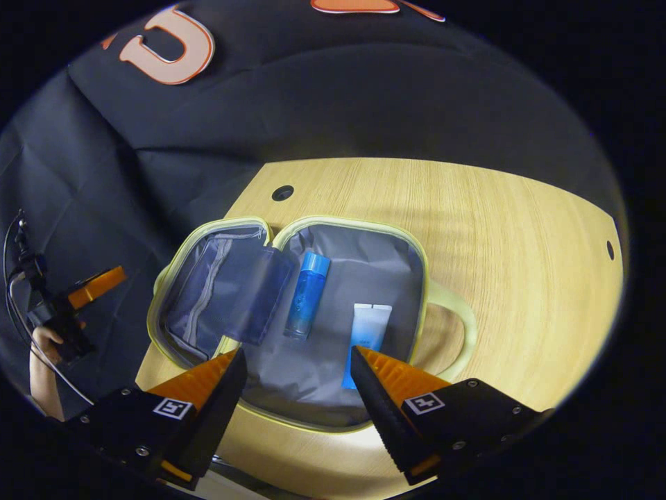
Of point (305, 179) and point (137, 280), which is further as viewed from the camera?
point (137, 280)

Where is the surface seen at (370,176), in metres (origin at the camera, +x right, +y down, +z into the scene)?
(0.086, -0.180, 0.457)

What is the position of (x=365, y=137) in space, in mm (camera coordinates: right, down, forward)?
(76, -255, 399)

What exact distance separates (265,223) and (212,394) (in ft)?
0.990

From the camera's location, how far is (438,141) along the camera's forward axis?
0.354m

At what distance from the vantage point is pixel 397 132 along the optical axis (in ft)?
1.194

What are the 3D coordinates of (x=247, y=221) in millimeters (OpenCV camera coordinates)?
(-150, -58, 371)

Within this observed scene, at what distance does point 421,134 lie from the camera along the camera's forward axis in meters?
0.351

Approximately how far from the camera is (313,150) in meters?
0.471

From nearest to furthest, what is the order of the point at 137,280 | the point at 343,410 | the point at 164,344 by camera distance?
the point at 343,410 < the point at 164,344 < the point at 137,280

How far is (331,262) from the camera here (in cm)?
35.0

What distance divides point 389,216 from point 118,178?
2.505 feet

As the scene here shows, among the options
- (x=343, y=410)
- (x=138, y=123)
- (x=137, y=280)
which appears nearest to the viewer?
(x=343, y=410)

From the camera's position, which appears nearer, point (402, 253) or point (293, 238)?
point (402, 253)

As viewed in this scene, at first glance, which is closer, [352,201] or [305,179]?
[352,201]

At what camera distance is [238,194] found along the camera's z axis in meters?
0.644

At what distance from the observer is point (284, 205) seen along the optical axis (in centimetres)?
48.4

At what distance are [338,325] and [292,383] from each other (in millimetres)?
111

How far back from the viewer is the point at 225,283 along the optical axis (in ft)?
1.111

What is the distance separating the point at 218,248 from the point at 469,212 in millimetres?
479

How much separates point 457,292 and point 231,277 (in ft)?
1.185

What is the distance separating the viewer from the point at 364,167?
47.4 cm

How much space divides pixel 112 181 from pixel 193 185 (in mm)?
292
